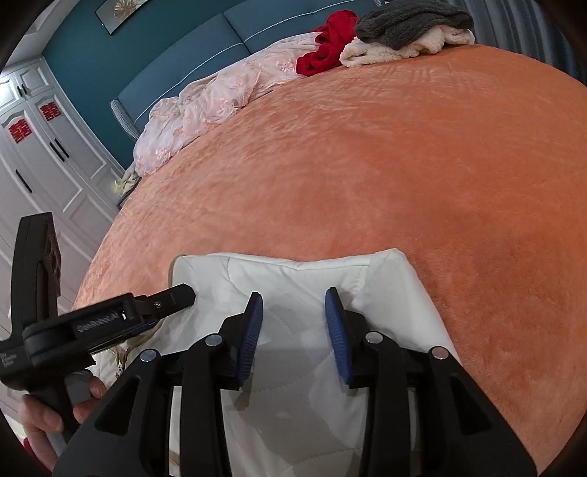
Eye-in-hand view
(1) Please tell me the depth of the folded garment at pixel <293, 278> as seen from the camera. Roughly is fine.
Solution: 15 centimetres
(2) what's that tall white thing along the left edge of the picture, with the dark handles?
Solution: a cabinet or wardrobe
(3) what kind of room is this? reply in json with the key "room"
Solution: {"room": "bedroom"}
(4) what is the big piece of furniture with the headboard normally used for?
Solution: sleeping on
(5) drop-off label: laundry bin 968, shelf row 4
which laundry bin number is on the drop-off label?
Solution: the label says laundry bin 968.
